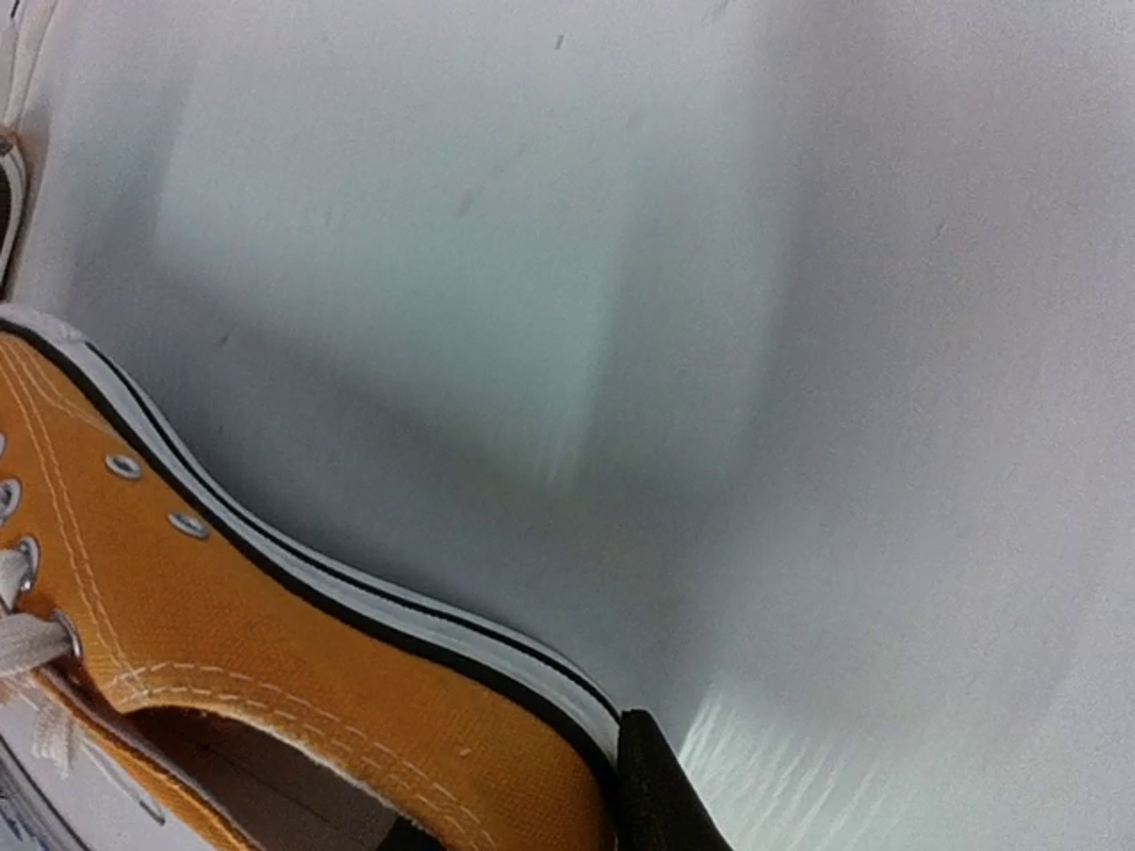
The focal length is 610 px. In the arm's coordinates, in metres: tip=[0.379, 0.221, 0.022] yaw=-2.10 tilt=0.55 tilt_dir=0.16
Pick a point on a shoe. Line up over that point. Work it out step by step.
Shoe: at (254, 692)
Going straight down, the gripper lands at: (608, 676)
Error right in the picture ≈ -0.029 m
Error up in the picture ≈ 0.019 m (measured in the arm's xy plane; from this camera angle, the point appears below the landing spot)
Picture right, in the arm's axes = (cos(yaw), sin(yaw)) = (cos(-2.10), sin(-2.10)) = (-0.505, -0.863)
Picture up, in the arm's axes = (-sin(yaw), cos(yaw)) = (0.863, -0.505)
Move = error right · picture right + error up · picture up = -0.029 · (-0.505, -0.863) + 0.019 · (0.863, -0.505) = (0.031, 0.015) m
Target = tip + move = (0.379, 0.221) + (0.031, 0.015) = (0.410, 0.236) m
Length of the move = √(0.031² + 0.015²) = 0.034 m
Lined up to begin with (within 0.02 m)? 0.034 ≥ 0.02, so no
